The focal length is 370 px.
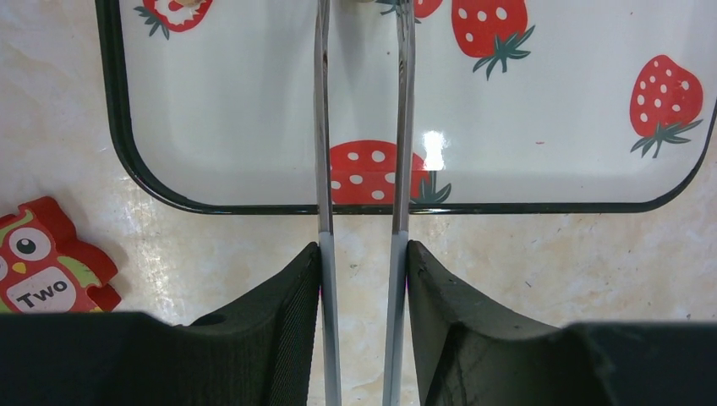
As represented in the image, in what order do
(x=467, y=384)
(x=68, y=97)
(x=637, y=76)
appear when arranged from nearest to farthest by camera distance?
(x=467, y=384) < (x=68, y=97) < (x=637, y=76)

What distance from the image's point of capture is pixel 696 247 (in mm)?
281

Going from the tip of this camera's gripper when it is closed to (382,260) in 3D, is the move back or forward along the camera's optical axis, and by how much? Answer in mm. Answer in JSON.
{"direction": "forward", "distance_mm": 86}

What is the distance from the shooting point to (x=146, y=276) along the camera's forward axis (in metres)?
0.211

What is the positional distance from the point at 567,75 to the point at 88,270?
29.4cm

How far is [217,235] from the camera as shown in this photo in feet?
0.698

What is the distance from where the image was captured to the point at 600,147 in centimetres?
24.0

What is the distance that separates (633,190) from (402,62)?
0.183 metres

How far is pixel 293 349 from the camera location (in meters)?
0.082

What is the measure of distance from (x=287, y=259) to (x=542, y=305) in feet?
0.618

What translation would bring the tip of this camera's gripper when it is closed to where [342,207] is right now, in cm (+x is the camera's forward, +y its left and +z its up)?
(5.9, 1.2, 1.7)

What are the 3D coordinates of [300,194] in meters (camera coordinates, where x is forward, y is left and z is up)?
(0.209, 0.036, 0.005)

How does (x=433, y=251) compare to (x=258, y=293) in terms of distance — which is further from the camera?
(x=433, y=251)

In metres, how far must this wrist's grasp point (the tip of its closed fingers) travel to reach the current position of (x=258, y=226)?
0.092

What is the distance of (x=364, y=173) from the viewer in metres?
0.216

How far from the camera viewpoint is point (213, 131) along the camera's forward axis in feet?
0.640

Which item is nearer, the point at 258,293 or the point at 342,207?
the point at 258,293

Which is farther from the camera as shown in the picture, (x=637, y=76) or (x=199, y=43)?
(x=637, y=76)

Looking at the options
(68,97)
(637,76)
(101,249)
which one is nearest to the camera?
(68,97)

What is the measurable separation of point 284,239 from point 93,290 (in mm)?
104

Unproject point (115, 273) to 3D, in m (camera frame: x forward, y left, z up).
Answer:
(0.205, 0.141, -0.040)

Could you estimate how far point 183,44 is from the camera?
18.2 centimetres

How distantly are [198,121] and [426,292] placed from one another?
15.7 centimetres

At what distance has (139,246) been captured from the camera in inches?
8.11

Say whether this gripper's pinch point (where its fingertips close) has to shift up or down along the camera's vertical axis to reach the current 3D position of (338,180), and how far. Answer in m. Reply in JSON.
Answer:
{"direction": "up", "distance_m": 0.032}

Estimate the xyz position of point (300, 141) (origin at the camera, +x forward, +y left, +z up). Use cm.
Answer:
(20.5, 3.6, 3.4)

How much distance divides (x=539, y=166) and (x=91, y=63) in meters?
0.260
